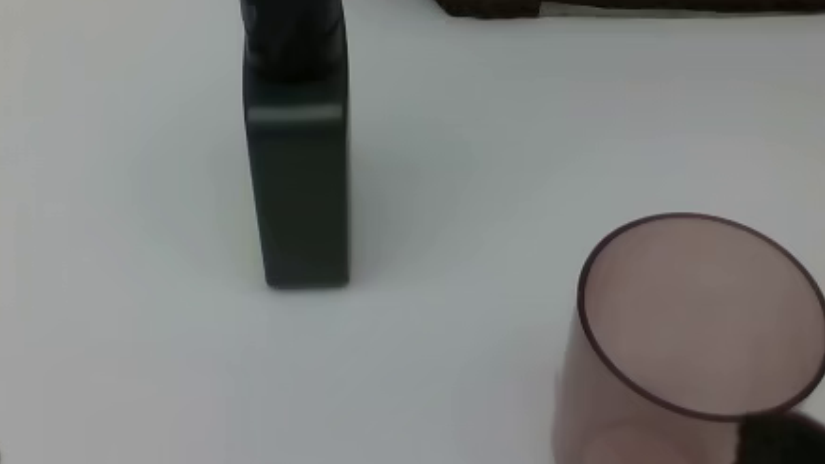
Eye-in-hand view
Which way should the wrist camera pan, right or left, to push the mauve cup out of the image soonest?
Answer: left
If the left side of the image is trimmed away right up to the gripper, is the mauve cup removed?
Answer: no
